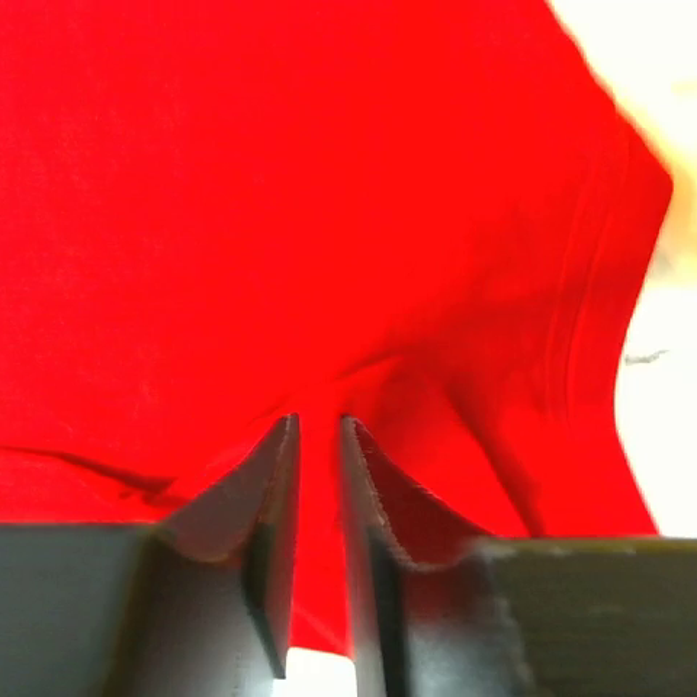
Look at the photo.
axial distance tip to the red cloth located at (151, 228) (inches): 4.1
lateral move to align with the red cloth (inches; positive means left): +2.6
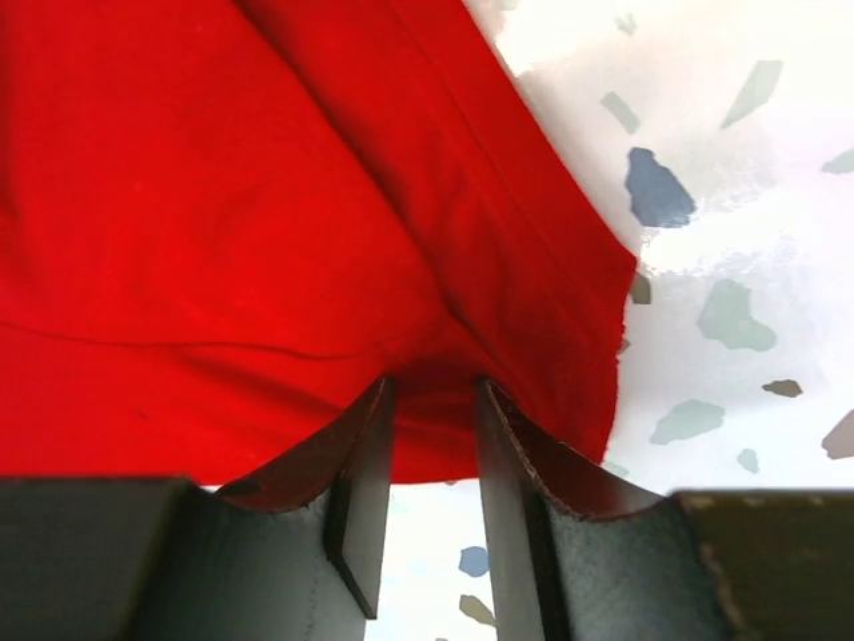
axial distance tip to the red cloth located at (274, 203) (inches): 1.4
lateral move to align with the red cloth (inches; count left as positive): +1.7
